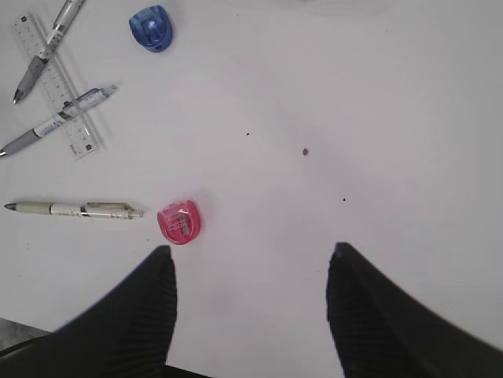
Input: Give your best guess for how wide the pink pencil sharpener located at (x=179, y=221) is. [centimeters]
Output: It measures about 4.0 centimeters.
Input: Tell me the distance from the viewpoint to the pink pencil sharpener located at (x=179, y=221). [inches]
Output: It's roughly 14.6 inches from the lens.
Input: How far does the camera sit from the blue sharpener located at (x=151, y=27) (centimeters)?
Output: I'd estimate 37.7 centimeters.
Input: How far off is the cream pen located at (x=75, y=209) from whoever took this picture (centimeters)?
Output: I'd estimate 39.3 centimeters.
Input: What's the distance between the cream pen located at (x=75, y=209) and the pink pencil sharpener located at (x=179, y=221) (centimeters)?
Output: It comes to 11.2 centimeters.
